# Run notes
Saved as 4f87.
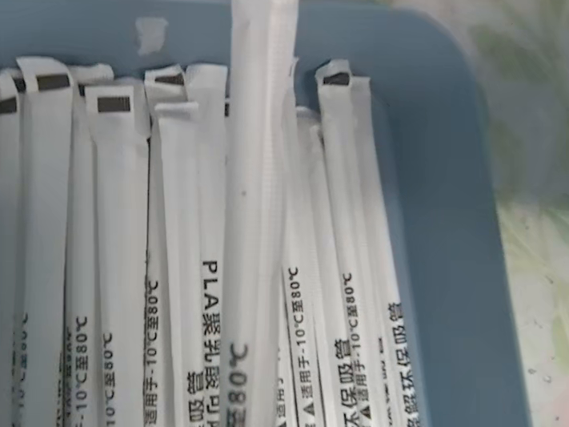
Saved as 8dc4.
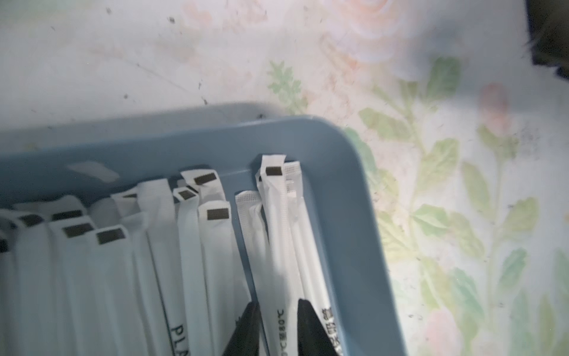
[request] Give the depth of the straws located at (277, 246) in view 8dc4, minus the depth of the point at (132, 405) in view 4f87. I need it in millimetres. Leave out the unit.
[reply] -59
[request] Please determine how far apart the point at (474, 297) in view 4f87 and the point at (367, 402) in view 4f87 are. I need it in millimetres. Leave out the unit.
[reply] 50
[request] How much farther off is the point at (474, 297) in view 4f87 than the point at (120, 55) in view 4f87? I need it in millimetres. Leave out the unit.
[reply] 28
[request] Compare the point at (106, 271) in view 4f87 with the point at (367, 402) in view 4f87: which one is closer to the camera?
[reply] point at (106, 271) in view 4f87
